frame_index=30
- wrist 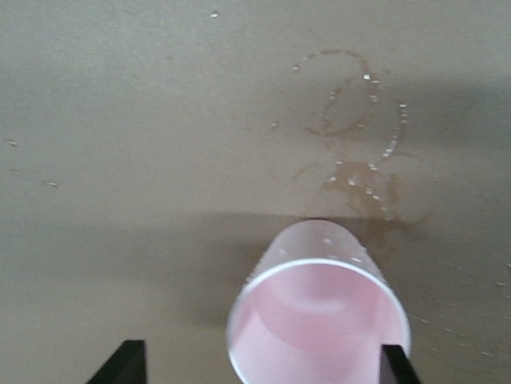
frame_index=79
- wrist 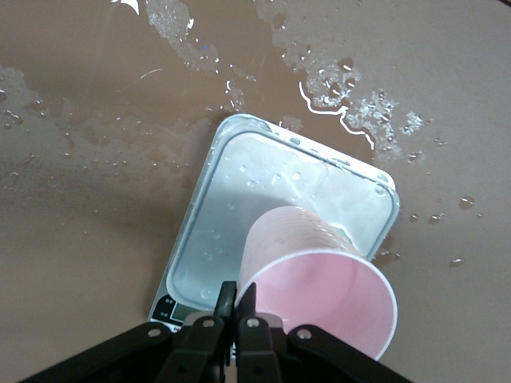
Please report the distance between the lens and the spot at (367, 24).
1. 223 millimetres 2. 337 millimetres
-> 1
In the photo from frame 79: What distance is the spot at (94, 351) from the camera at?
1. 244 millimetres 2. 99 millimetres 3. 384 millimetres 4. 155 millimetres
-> 2
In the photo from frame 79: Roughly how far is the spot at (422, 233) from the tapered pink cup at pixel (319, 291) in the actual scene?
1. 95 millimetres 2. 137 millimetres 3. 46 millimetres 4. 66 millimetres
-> 2
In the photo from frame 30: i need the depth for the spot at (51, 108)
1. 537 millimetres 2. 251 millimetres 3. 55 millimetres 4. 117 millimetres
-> 2
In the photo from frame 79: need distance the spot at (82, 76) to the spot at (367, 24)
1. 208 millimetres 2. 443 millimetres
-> 1
